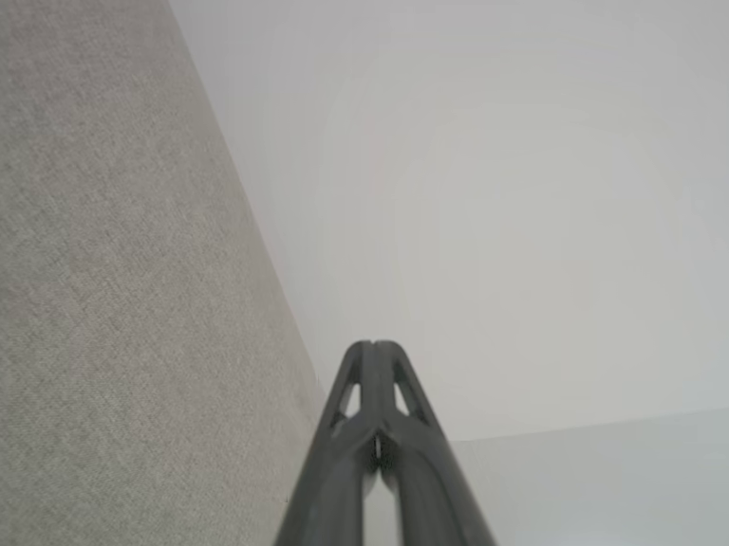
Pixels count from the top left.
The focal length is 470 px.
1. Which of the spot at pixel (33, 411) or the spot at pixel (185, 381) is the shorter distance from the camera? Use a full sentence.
Depth-wise, of the spot at pixel (33, 411) and the spot at pixel (185, 381), the nearer is the spot at pixel (33, 411).
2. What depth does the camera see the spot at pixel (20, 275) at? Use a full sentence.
The photo places the spot at pixel (20, 275) at a depth of 168 mm.
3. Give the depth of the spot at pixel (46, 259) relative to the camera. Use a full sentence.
The spot at pixel (46, 259) has a depth from the camera of 180 mm.
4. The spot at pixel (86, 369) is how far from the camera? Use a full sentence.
From the viewpoint of this photo, the spot at pixel (86, 369) is 189 mm away.
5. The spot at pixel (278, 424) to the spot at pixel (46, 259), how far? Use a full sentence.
The actual distance between the spot at pixel (278, 424) and the spot at pixel (46, 259) is close to 229 mm.
